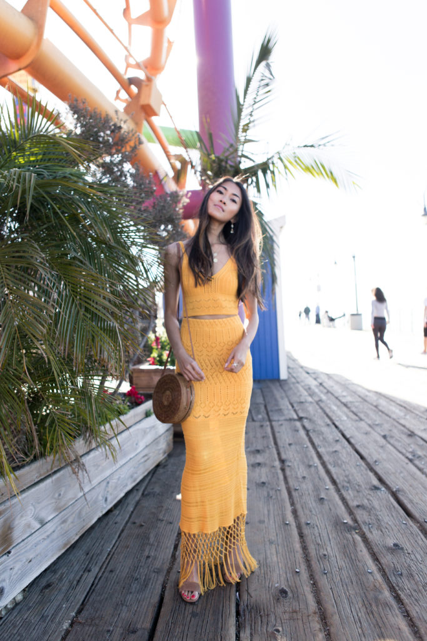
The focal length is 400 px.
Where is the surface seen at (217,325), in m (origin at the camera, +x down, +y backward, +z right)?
(0.02, -1.92, 0.02)

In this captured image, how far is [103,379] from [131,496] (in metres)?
1.19

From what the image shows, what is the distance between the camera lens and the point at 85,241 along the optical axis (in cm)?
179

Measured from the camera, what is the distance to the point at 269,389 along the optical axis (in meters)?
6.84

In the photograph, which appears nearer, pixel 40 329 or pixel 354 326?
pixel 40 329

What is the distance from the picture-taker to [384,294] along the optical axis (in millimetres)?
9617

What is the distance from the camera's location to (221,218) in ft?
6.75

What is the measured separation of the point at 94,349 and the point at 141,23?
5.64 meters

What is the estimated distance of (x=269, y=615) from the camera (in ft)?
5.24

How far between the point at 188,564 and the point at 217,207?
168 cm

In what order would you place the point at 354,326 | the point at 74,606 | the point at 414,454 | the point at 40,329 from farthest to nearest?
the point at 354,326 → the point at 414,454 → the point at 74,606 → the point at 40,329

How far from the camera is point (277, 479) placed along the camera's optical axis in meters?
3.02

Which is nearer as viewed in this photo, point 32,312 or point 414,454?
point 32,312

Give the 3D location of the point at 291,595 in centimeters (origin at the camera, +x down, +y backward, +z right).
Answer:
(117, -171, 33)

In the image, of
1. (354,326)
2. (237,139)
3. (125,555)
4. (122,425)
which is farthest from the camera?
(354,326)

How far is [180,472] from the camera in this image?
3.24 meters

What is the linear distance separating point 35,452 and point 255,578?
122cm

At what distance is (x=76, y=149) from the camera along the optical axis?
2.06m

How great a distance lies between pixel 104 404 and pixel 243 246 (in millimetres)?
1108

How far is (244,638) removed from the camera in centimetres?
148

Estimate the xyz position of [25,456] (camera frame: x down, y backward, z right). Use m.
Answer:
(0.69, -2.05, -0.96)

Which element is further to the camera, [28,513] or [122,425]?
[122,425]

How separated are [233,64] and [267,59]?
82.5 inches
